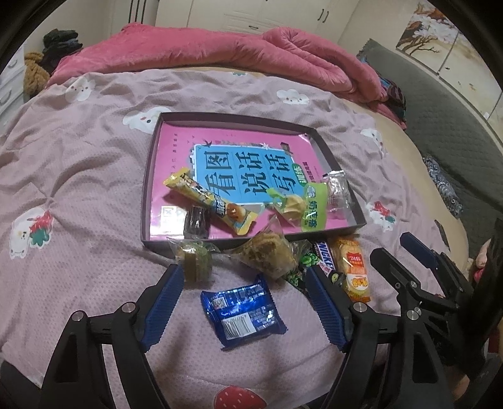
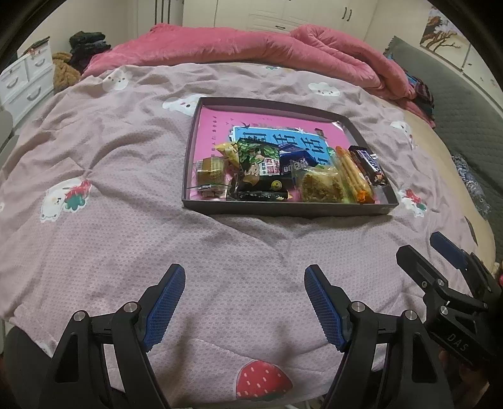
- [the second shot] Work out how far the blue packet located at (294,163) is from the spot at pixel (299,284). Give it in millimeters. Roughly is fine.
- 138 mm
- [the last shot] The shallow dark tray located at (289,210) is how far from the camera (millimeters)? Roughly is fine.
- 215 mm
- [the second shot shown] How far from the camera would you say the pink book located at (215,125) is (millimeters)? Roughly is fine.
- 305 mm
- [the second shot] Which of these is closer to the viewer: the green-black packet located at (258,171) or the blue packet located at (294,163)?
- the green-black packet
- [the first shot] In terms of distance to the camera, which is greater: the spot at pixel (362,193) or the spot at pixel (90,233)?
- the spot at pixel (362,193)
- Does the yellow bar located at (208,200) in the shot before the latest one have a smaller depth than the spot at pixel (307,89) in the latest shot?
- yes
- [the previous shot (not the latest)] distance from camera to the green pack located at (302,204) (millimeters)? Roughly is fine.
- 245 mm
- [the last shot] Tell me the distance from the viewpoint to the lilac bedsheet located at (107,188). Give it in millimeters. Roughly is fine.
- 192 mm
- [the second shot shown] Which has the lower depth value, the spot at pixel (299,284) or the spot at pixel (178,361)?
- the spot at pixel (178,361)
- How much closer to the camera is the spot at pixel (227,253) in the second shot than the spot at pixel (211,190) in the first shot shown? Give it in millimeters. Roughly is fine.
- 62 mm
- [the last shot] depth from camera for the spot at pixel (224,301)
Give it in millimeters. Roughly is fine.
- 165 mm
